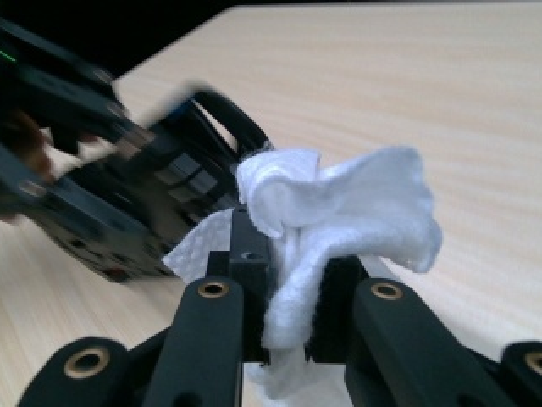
Compute the depth of the white wipe at (341,211) in camera coordinates. Answer in mm.
90 mm.
Distance of the point at (11,245) from the lens (mm)?
299 mm.
Distance of the point at (85,204) from camera < 200 mm? (Y/N)
Y.
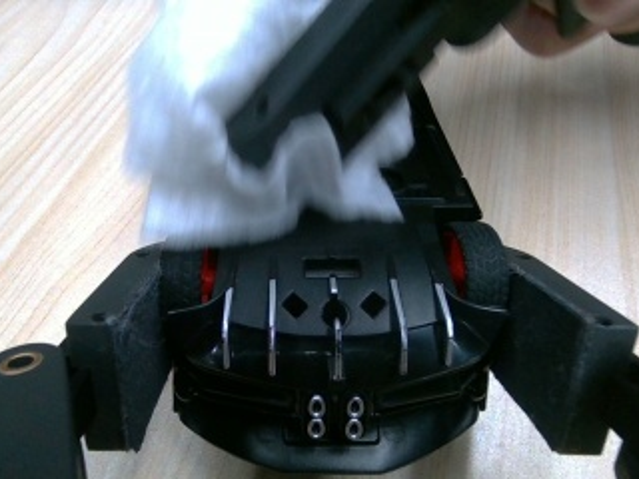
Compute the depth of the black toy car at (334,330) in camera coordinates. Answer in mm.
69 mm.
Distance of the point at (186,310) from the lens (mm)?
72 mm.
Distance of the point at (82,284) from camera < 60 mm? (Y/N)
N.
